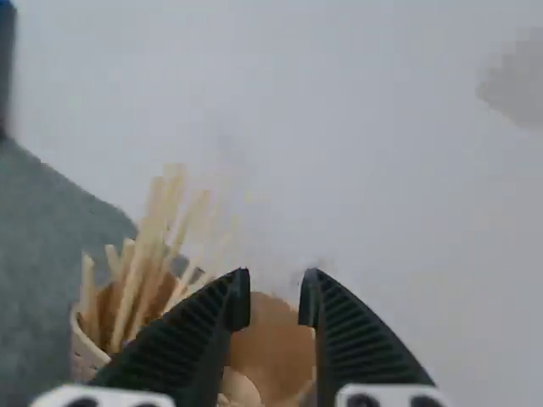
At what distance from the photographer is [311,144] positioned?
0.381 m

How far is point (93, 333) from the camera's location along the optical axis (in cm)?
24.0

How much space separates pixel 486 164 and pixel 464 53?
0.094 metres

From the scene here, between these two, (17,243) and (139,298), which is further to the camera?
(17,243)

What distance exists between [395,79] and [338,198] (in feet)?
0.412

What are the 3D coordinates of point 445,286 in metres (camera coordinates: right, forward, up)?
(0.165, 0.385, -0.082)

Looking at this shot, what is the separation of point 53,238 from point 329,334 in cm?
45.3

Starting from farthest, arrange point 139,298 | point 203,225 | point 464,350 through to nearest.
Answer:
point 203,225 > point 464,350 > point 139,298

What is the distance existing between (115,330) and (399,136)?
10.86 inches

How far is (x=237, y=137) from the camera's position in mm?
410

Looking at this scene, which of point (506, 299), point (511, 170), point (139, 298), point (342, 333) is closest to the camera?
point (342, 333)

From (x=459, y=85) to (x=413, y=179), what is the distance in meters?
0.088

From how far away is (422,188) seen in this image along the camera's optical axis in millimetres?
356

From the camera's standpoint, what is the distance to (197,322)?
0.097m

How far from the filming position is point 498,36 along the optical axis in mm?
293

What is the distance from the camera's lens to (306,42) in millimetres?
346

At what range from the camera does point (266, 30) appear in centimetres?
35.5

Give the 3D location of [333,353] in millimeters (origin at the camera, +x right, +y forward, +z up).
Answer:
(12, 88, -34)

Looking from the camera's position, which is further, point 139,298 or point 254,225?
point 254,225

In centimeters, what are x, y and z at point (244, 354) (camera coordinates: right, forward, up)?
(-2.6, 28.5, -11.2)

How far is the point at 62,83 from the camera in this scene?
1.551 ft

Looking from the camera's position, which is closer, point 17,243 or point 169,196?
point 169,196

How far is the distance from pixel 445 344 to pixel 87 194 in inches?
19.06
